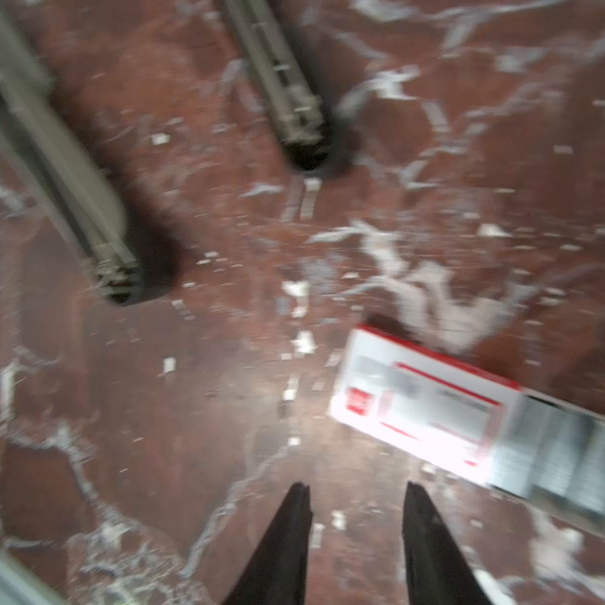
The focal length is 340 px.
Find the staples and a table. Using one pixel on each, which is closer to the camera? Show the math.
Staples: pixel (426, 404), depth ≈ 13.8 cm
Table: pixel (143, 419), depth ≈ 19.7 cm
Depths: 13.8 < 19.7
Closer: staples
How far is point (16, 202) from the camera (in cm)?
21.6
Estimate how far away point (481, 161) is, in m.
0.136
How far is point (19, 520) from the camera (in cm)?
23.8
